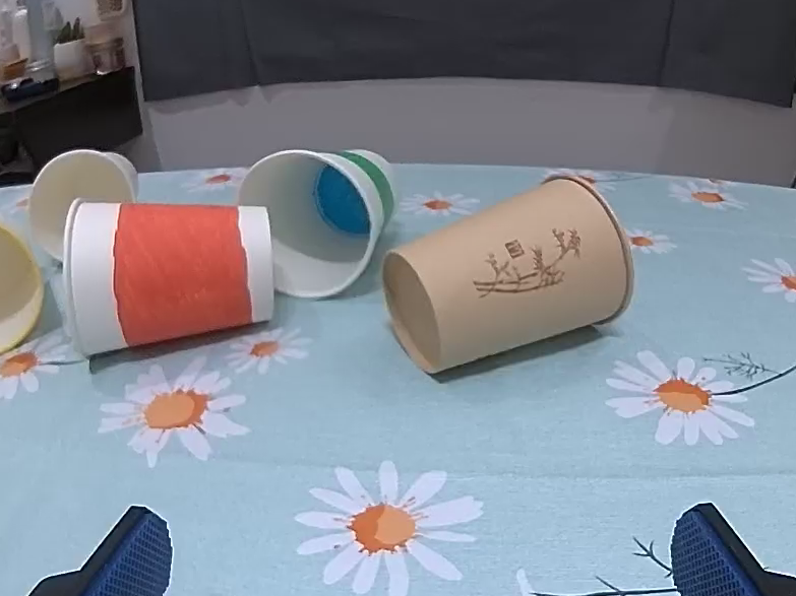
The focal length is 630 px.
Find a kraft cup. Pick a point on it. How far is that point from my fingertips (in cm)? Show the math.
Where the fingertips would meet: at (419, 509), depth: about 12.9 cm
Kraft cup: at (542, 263), depth: about 23.4 cm
Ahead = object depth - fingertip depth = 23.4 - 12.9 = 10.5 cm
Right of the fingertips: about 4.7 cm
Down from the fingertips: about -6.5 cm
Distance = sqrt(ahead^2 + right^2 + down^2) = sqrt(10.5^2 + 4.7^2 + (-6.5)^2) = 13.2 cm
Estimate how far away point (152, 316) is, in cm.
25.0
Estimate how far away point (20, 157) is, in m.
0.916
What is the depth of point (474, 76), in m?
0.946
